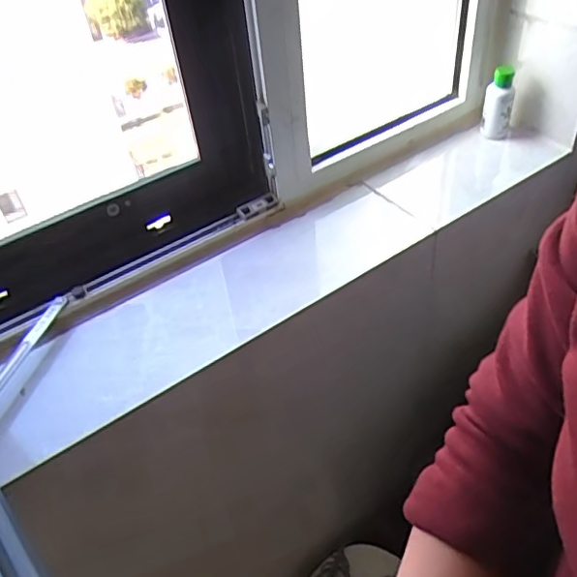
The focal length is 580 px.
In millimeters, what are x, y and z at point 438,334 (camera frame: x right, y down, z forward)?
(206, 63, 800)

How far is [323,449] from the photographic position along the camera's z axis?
82.4 centimetres

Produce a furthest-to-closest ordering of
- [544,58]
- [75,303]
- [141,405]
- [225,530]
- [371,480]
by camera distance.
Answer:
[371,480]
[225,530]
[544,58]
[75,303]
[141,405]

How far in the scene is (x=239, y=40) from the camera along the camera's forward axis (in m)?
0.599

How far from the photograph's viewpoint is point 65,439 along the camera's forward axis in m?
0.504

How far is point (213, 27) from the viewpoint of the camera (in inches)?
22.32

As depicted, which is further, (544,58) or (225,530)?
(225,530)

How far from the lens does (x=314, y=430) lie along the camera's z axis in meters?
0.788

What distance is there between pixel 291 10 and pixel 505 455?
17.87 inches

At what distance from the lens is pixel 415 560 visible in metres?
0.386

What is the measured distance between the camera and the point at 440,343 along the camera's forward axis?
0.821 metres

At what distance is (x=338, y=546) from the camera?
96.2cm

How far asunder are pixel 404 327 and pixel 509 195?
208 millimetres

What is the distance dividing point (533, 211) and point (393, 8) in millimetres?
313

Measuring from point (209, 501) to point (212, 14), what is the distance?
577 mm

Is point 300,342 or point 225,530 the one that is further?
point 225,530

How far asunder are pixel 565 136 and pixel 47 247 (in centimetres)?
63.5

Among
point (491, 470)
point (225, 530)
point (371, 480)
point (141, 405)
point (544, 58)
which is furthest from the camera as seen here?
point (371, 480)

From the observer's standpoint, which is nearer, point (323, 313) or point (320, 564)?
point (323, 313)

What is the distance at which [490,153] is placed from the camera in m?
0.824

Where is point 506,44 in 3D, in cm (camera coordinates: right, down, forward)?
(28.5, -31.9, 75.6)

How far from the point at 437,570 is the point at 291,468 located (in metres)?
0.450

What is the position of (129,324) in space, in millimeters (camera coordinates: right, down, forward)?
(-165, 38, 601)
